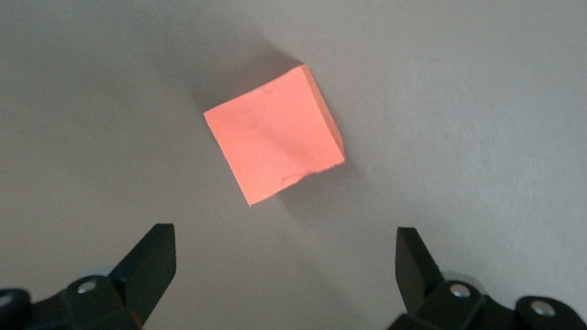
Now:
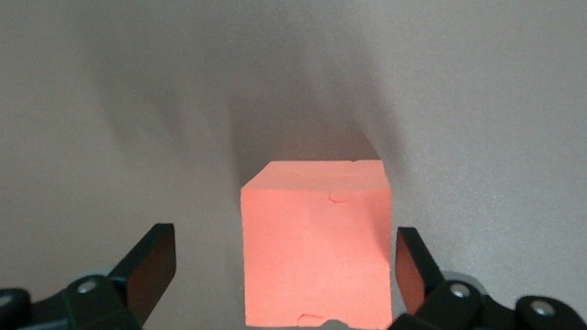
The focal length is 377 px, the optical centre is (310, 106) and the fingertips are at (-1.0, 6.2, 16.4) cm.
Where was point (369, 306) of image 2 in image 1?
[325, 152]
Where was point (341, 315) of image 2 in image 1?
[309, 167]
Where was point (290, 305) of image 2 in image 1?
[272, 176]
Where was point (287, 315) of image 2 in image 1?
[273, 184]
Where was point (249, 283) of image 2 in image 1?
[238, 174]
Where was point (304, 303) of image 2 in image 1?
[281, 171]
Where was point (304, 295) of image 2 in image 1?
[279, 166]
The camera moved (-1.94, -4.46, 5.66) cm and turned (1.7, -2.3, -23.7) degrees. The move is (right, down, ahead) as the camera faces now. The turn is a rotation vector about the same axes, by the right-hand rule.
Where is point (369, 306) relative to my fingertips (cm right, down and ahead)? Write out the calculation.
Same point in image 1: (325, 152)
Lens distortion: small
With the camera's turn undone = (325, 152) rotated by (-1.7, 2.3, 23.7) degrees = (318, 168)
Disparity in y = 168 - 306 = -138 px
Pixels from centre = 168 - 106 = 62 px
Depth = (focal length * move down - pixels from centre * move ahead) / disparity = (377 * (-4.46) - 62 * 5.66) / (-138) = (-1681.42 - 350.92) / (-138) = -2032.34 / (-138) = 14.7 cm
Right of the camera = (x - centre x) * depth / focal length = (369 - 310) * 14.7 / 377 = 2.3 cm
Down from the camera = (y - centre y) * depth / focal length = (306 - 106) * 14.7 / 377 = 7.8 cm
Offset = (right, down, depth) - fingertips = (2.3, 7.8, 14.7) - (-1.0, 6.2, 16.4) = (3.3, 1.6, -1.7) cm
Is that point where the fingertips would close? maybe
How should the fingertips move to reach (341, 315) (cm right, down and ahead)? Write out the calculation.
Same point in image 1: (309, 167)
Lens distortion: small
With the camera's turn undone = (309, 167) rotated by (-1.7, 2.3, 23.7) degrees = (297, 176)
Disparity in y = 176 - 315 = -139 px
Pixels from centre = 176 - 106 = 70 px
Depth = (focal length * move down - pixels from centre * move ahead) / disparity = (377 * (-4.46) - 70 * 5.66) / (-139) = (-1681.42 - 396.2) / (-139) = -2077.62 / (-139) = 14.9 cm
Right of the camera = (x - centre x) * depth / focal length = (341 - 310) * 14.9 / 377 = 1.2 cm
Down from the camera = (y - centre y) * depth / focal length = (315 - 106) * 14.9 / 377 = 8.3 cm
Offset = (right, down, depth) - fingertips = (1.2, 8.3, 14.9) - (-1.0, 6.2, 16.4) = (2.2, 2.1, -1.5) cm
Is that point where the fingertips would close? no
